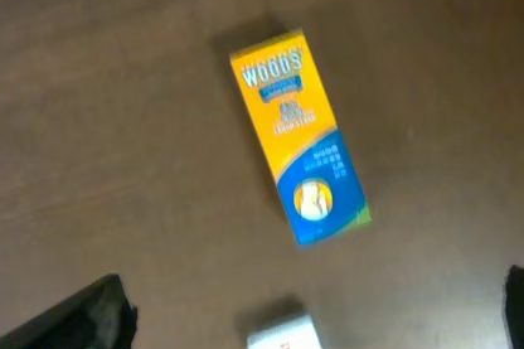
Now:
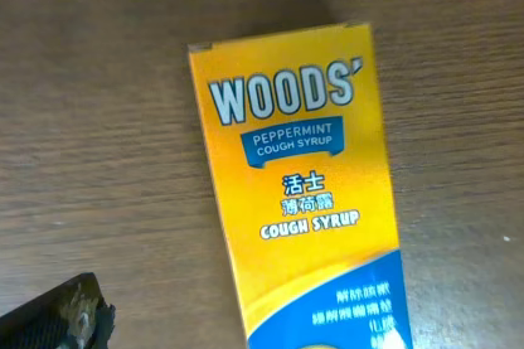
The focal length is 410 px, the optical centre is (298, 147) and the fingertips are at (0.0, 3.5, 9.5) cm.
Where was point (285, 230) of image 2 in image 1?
[284, 129]
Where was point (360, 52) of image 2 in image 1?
[301, 46]
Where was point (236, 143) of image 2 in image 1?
[256, 94]
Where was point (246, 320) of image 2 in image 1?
[275, 175]
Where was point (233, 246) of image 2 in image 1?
[263, 141]
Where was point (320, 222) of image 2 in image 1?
[299, 122]
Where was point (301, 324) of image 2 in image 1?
[300, 171]
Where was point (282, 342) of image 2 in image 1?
[293, 180]
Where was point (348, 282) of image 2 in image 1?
[318, 148]
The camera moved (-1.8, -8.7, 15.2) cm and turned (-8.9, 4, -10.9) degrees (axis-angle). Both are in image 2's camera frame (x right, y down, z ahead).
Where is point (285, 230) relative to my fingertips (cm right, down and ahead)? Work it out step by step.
In image 1: (284, 129)
Lens distortion: small
With the camera's turn undone = (284, 129) rotated by (8.9, -4, 10.9) degrees = (265, 59)
Shift in y = 59 - 230 = -171 px
Pixels from centre = 59 - 147 = -88 px
Depth = (focal length * move down - pixels from centre * move ahead) / shift = (410 * (-8.7) - (-88) * 15.2) / (-171) = (-3567 - (-1337.6)) / (-171) = -2229.4 / (-171) = 13.0 cm
Right of the camera = (x - centre x) * depth / focal length = (285 - 298) * 13.0 / 410 = -0.4 cm
Down from the camera = (y - centre y) * depth / focal length = (230 - 147) * 13.0 / 410 = 2.6 cm
From the fingertips = (right, down, depth) - fingertips = (-0.4, 2.6, 13.0) - (0.0, 3.5, 9.5) = (-0.4, -0.9, 3.5) cm
Between the fingers? no
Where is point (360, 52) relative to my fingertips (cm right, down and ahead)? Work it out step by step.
In image 1: (301, 46)
Lens distortion: small
With the camera's turn undone = (301, 46) rotated by (8.9, -4, 10.9) degrees = (298, -25)
Shift in y = -25 - 52 = -77 px
Pixels from centre = -25 - 147 = -172 px
Depth = (focal length * move down - pixels from centre * move ahead) / shift = (410 * (-8.7) - (-172) * 15.2) / (-77) = (-3567 - (-2614.4)) / (-77) = -952.6 / (-77) = 12.4 cm
Right of the camera = (x - centre x) * depth / focal length = (360 - 298) * 12.4 / 410 = 1.9 cm
Down from the camera = (y - centre y) * depth / focal length = (52 - 147) * 12.4 / 410 = -2.9 cm
From the fingertips = (right, down, depth) - fingertips = (1.9, -2.9, 12.4) - (0.0, 3.5, 9.5) = (1.9, -6.4, 2.9) cm
Between the fingers? no
